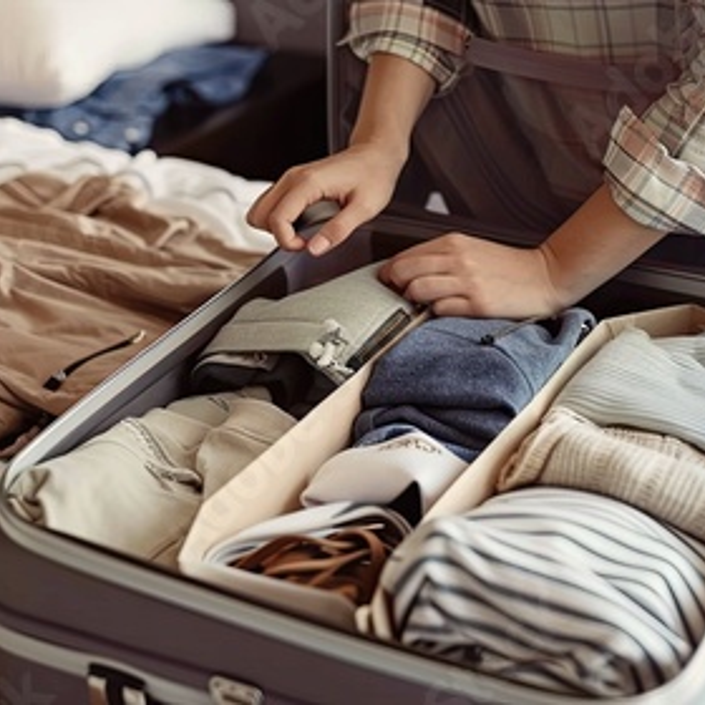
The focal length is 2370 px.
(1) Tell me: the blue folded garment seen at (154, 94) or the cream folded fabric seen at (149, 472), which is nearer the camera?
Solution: cream folded fabric
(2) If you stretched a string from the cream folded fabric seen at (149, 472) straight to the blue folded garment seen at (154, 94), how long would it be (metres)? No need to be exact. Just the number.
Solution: 1.63
